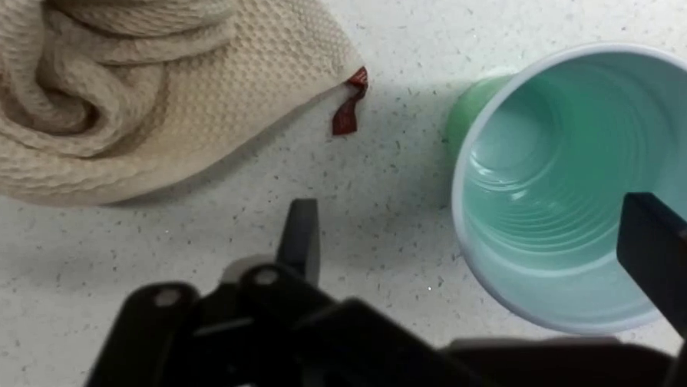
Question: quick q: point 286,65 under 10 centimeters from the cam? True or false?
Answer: False.

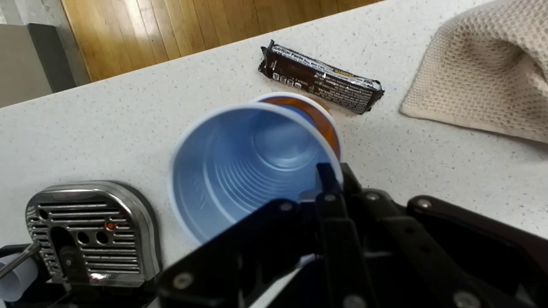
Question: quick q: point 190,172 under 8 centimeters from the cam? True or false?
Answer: False.

